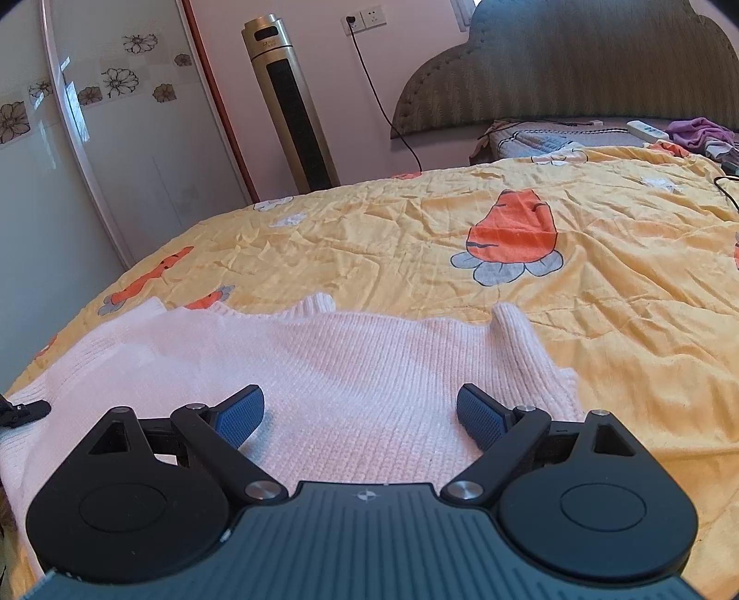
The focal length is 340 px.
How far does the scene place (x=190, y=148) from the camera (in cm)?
120.7

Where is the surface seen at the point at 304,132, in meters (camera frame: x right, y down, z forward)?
(-0.177, -0.523, 0.910)

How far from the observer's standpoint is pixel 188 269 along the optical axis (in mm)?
501

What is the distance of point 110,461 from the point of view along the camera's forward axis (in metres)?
0.054

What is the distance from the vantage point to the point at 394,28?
1012mm

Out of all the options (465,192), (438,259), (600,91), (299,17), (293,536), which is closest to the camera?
(293,536)

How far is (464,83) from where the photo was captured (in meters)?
1.062

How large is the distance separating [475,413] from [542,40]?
1.424m

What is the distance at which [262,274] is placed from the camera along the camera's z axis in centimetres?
39.6

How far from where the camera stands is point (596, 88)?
0.897m

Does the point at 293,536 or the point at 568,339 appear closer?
the point at 293,536

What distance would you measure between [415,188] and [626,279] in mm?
382

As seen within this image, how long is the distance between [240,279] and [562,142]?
2.352 ft

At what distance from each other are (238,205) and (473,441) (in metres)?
1.642

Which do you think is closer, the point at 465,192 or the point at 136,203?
the point at 465,192

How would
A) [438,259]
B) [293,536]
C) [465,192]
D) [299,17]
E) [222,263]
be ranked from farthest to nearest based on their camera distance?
[299,17], [222,263], [465,192], [438,259], [293,536]

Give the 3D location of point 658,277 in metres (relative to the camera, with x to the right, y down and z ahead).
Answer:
(0.222, -0.025, 0.188)

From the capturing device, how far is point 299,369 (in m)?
0.194

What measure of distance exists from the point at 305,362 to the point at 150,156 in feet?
4.178

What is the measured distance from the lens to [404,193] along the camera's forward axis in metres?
0.509

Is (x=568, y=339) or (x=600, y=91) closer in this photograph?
(x=568, y=339)

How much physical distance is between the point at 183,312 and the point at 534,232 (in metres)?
0.351

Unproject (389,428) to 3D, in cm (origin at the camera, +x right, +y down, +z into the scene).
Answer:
(1.0, 4.7, 13.0)
